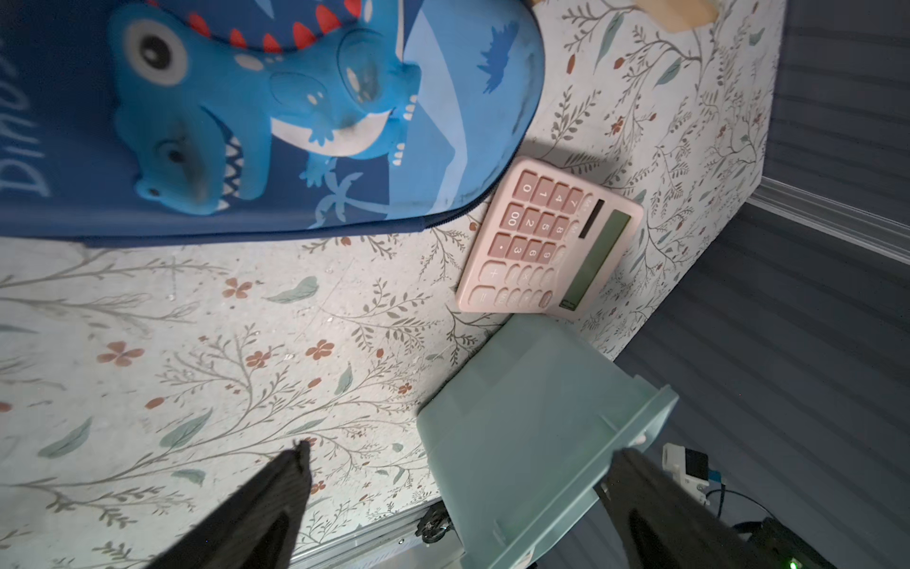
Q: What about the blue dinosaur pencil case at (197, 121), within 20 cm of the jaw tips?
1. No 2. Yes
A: 2. Yes
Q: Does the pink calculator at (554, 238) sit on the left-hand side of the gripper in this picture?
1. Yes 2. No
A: 2. No
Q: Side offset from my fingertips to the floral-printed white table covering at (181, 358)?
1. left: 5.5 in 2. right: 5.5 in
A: 1. left: 5.5 in
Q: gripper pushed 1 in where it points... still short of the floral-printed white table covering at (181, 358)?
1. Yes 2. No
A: 1. Yes
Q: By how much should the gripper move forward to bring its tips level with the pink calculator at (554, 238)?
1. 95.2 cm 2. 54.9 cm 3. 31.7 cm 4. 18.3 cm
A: 4. 18.3 cm
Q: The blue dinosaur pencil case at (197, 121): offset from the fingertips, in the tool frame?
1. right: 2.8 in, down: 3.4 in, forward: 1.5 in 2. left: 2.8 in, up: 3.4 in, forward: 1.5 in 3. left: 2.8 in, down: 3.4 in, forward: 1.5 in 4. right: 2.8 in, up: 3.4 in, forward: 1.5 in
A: 2. left: 2.8 in, up: 3.4 in, forward: 1.5 in
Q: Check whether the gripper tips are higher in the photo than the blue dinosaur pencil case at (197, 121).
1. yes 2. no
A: 2. no
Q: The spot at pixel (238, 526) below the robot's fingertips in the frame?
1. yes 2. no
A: 1. yes
